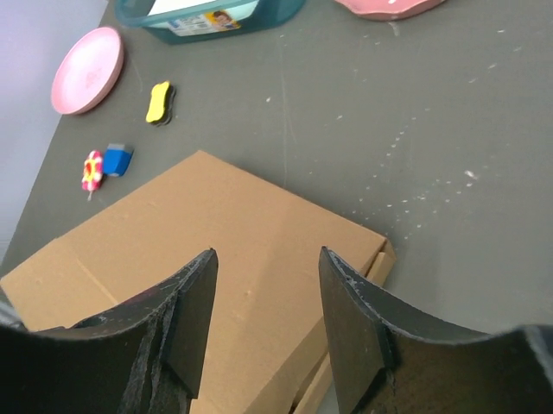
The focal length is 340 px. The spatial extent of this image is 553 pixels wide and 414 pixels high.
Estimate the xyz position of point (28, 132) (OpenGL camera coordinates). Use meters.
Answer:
(-0.518, 0.163, -0.701)

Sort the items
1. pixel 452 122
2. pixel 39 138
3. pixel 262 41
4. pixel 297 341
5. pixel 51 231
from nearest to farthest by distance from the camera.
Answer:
1. pixel 297 341
2. pixel 452 122
3. pixel 262 41
4. pixel 51 231
5. pixel 39 138

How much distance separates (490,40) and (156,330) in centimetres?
43.4

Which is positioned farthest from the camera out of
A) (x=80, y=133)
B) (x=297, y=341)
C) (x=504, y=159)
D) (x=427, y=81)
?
(x=80, y=133)

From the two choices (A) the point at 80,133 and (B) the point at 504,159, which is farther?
(A) the point at 80,133

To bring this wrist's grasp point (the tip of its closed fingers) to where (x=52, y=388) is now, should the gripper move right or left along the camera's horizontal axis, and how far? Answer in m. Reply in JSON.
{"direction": "left", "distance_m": 0.024}

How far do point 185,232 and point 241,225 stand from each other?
2.11 inches

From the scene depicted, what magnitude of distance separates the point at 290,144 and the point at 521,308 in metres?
0.293

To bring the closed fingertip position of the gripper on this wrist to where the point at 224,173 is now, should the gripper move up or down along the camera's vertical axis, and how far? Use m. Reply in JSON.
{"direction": "up", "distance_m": 0.060}

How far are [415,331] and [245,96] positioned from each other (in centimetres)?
47.1

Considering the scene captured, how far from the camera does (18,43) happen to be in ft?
2.209

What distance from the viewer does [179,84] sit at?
0.568 m

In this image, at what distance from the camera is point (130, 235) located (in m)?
0.323

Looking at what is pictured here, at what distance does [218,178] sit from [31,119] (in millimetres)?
581

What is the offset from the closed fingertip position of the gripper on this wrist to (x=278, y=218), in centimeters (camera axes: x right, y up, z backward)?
(0.6, 1.2, -16.4)

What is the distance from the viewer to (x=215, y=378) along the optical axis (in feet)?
0.716

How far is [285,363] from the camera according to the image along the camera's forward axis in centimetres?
22.4

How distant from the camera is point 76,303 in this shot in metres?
0.273

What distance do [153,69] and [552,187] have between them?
61.4cm

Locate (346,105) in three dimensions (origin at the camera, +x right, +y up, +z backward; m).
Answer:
(0.085, 0.127, -0.412)

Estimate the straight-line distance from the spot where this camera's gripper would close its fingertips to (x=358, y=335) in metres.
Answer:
0.072

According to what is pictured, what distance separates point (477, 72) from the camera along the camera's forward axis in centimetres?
35.3

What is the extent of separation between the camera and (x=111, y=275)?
28.9 centimetres

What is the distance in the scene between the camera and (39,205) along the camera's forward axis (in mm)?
656

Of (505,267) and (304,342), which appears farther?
(505,267)

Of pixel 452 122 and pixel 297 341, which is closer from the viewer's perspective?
pixel 297 341

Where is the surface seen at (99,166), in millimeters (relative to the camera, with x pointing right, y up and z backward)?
(-298, 74, -567)
